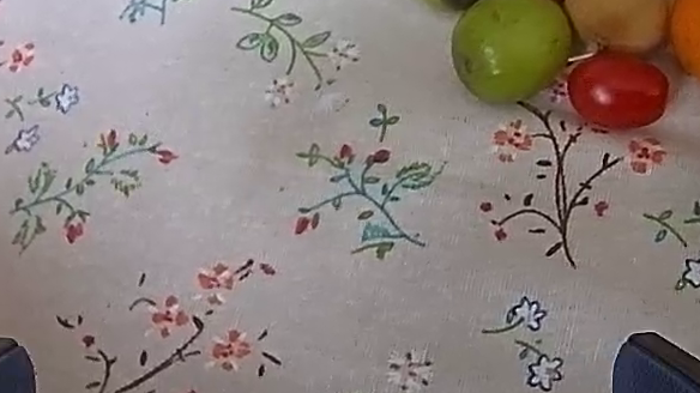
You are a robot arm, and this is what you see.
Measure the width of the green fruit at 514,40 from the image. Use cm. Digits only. 3.3
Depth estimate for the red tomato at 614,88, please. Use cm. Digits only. 22.4
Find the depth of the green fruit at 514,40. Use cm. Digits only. 22.9
